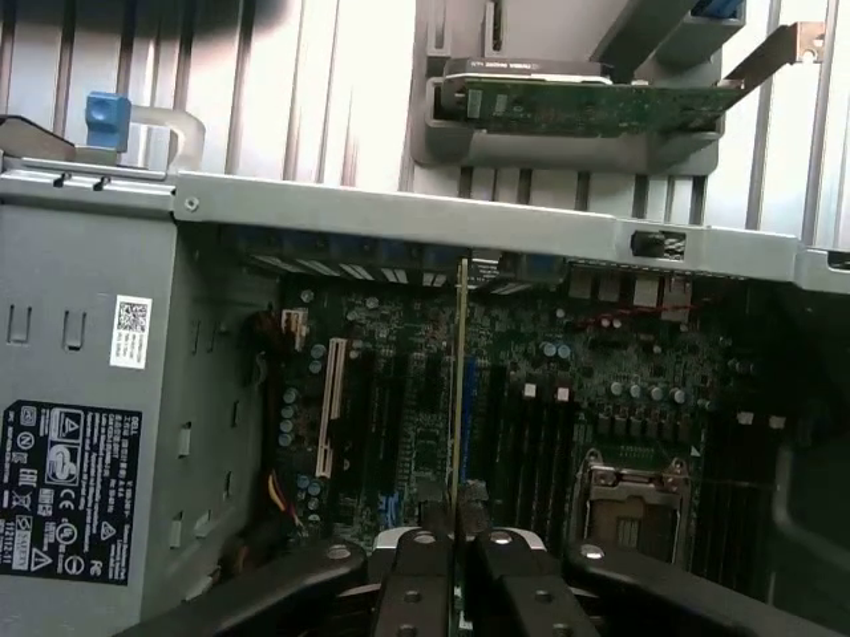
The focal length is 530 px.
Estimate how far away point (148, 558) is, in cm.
19.4
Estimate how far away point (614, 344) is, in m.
0.331
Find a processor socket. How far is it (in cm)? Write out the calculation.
Position in the image: (627, 507)
Edges: (576, 501), (687, 512)
Span in the image = √((687 − 576)² + (512 − 501)²) = 112 px
True span ≈ 7.3 cm
Depth = focal length × true span ÷ span in the image = 530 × 7.3 ÷ 112 = 34.5 cm
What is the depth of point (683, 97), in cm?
27.7
